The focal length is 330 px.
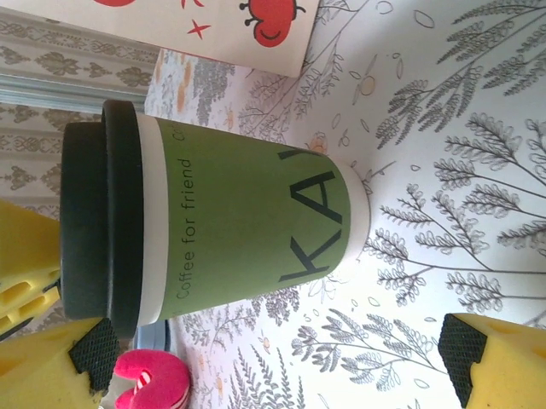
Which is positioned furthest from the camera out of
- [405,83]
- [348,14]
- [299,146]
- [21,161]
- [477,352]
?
[21,161]

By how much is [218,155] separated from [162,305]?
5.4 centimetres

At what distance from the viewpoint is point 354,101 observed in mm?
166

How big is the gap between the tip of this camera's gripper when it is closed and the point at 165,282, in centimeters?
3.9

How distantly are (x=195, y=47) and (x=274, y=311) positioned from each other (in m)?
0.175

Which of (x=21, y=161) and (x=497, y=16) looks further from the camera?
(x=21, y=161)

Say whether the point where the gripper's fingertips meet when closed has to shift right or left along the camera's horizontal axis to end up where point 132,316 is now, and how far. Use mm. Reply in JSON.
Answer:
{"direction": "left", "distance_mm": 46}

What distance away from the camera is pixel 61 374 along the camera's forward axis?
0.071m

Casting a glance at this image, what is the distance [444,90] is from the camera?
0.124 meters

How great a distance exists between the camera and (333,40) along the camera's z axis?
17.8 cm

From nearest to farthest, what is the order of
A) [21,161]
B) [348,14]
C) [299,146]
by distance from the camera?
[348,14] < [299,146] < [21,161]

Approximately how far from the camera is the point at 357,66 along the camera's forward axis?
0.163m

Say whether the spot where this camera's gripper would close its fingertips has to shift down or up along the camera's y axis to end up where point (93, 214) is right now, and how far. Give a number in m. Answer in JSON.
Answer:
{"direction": "up", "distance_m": 0.033}

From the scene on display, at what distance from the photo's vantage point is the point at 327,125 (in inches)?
7.26

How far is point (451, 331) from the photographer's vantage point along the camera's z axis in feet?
0.293

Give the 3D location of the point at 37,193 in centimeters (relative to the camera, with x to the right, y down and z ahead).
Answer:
(-46.1, -2.0, 63.7)

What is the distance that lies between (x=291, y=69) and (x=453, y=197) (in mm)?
123

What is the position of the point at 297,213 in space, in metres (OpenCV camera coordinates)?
(0.008, 0.004, 0.129)

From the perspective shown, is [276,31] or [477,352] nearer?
[477,352]

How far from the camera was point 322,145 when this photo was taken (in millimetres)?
188

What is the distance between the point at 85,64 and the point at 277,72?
611 millimetres

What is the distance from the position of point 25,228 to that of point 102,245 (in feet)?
0.182

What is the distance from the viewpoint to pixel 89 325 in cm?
8.4

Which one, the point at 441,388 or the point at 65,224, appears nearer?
the point at 65,224

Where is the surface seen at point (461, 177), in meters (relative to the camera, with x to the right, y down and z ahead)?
(0.067, -0.010, 0.119)

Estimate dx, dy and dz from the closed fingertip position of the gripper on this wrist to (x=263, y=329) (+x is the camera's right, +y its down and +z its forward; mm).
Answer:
(-10, 59, 158)

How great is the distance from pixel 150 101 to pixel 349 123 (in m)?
0.588
